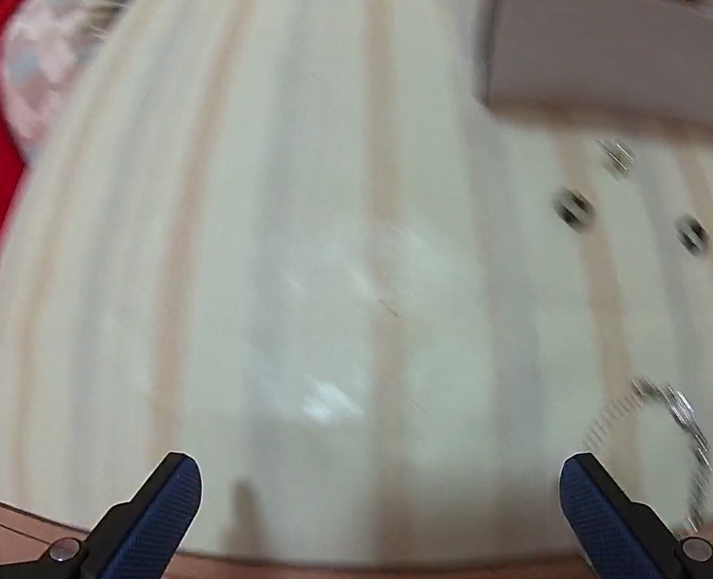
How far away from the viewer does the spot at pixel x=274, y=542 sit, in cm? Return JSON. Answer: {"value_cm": 12.6}
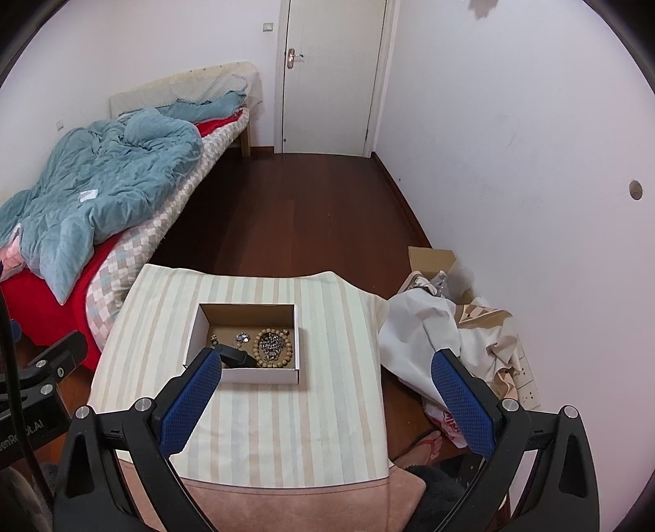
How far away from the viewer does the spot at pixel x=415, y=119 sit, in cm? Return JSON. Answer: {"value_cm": 131.7}
